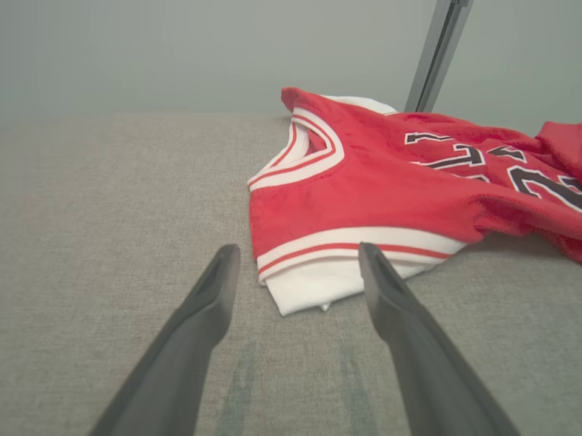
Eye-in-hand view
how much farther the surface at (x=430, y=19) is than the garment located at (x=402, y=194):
0.370 m.
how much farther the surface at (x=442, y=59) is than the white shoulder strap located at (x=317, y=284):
0.453 m.
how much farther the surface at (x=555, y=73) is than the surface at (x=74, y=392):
0.501 m.
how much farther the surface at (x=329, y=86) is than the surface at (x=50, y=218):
0.412 m.
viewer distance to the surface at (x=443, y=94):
0.659 m.
